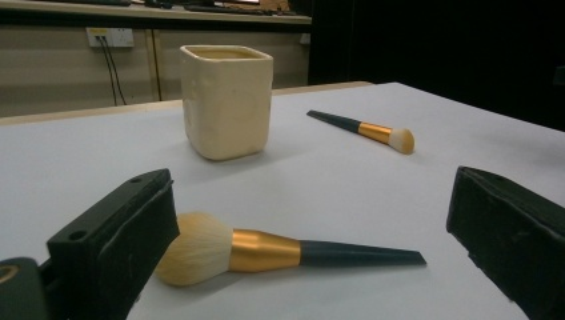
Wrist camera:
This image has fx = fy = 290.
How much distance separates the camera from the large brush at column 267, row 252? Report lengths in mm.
185 millimetres.

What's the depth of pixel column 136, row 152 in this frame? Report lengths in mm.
321 millimetres.

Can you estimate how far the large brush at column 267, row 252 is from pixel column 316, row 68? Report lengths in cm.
144.7 centimetres.

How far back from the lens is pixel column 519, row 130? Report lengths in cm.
49.5 centimetres.

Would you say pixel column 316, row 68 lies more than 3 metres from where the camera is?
No.

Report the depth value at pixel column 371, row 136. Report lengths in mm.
405 millimetres.

